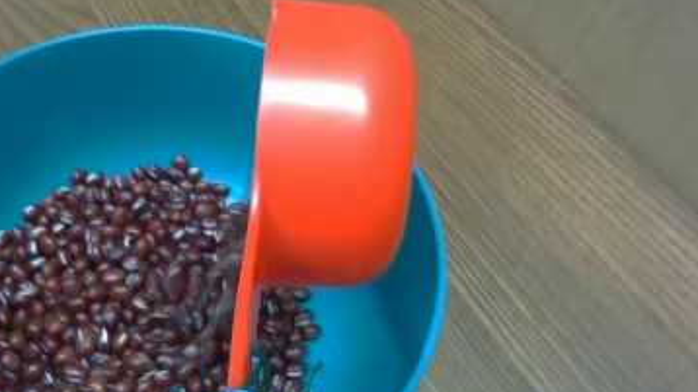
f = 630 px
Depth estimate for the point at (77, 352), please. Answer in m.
0.200
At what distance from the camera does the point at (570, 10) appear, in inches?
16.0
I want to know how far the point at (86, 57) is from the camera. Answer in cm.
21.6
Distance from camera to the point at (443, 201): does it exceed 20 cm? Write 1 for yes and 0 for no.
1
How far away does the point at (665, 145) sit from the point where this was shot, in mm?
384
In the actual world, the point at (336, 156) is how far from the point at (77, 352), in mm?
138
